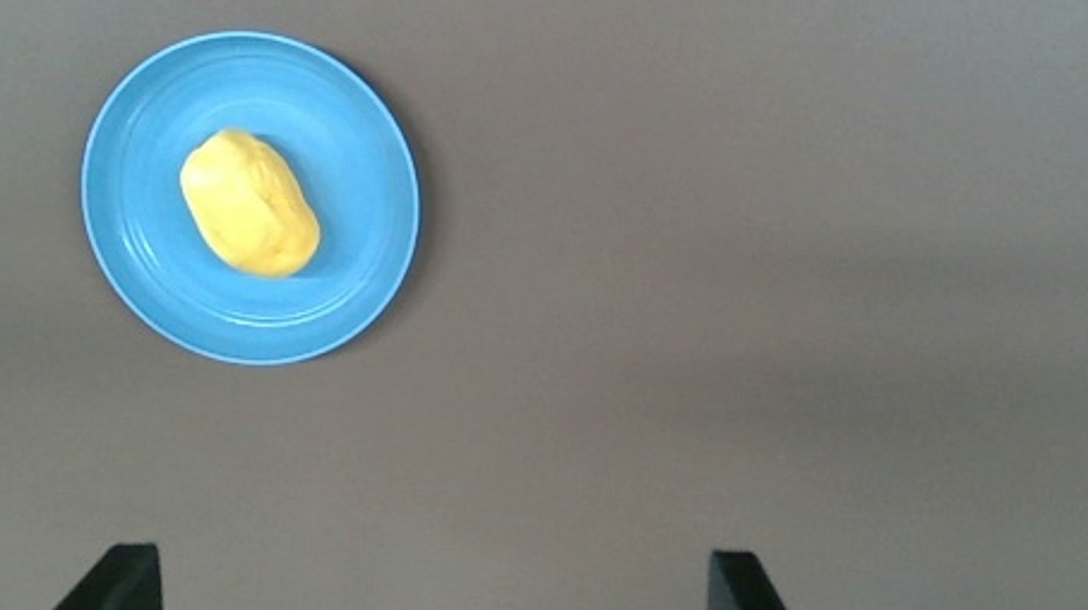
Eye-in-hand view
Sanity check: how long is the potato at pixel <253, 200> really (metres)?
=> About 0.086 m
Judging from the image, how far is the plate at pixel <361, 193> from the potato at pixel <253, 200> (metres)?
=> About 0.067 m
Tell me the width of the potato at pixel <253, 200> in the real world. (in metres)
=> About 0.061 m
Need depth of the plate at pixel <361, 193> from the camera. (in metres)
=> About 0.555 m
Could you estimate how far the potato at pixel <253, 200> is from the camera (metres)?
=> About 0.514 m
